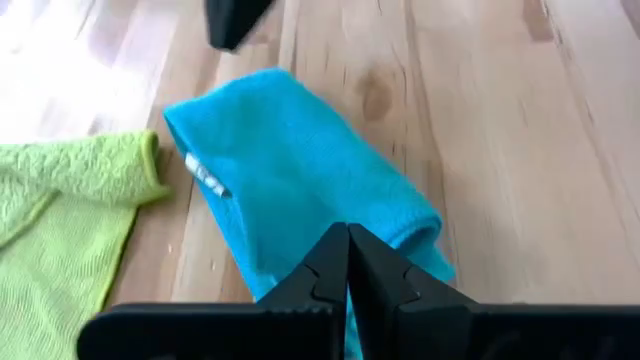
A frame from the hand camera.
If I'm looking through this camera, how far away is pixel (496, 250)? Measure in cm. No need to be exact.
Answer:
15 cm, roughly.
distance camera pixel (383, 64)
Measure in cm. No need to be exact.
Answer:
That's 21 cm.
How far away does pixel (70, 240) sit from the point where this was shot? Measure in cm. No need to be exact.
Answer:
Estimated at 19 cm.
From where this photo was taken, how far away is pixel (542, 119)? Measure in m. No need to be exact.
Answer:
The camera is 0.18 m from pixel (542, 119).
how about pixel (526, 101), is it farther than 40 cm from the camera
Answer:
no
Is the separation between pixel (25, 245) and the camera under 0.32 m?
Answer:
yes
